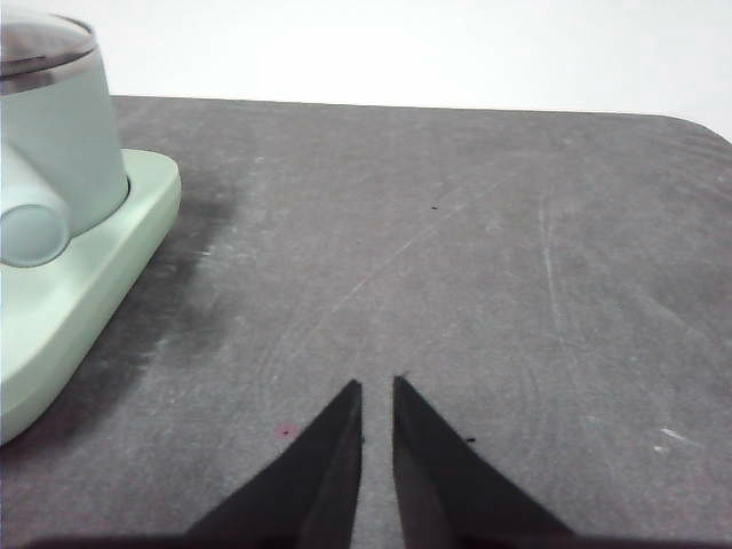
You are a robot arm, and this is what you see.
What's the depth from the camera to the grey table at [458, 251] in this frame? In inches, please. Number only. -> 15.5
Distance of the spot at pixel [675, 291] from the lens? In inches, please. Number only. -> 14.2
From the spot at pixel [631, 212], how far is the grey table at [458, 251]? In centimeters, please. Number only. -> 18.0
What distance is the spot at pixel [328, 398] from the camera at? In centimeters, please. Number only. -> 27.0
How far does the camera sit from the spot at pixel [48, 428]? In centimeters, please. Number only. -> 24.6
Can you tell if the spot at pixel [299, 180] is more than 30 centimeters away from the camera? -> Yes
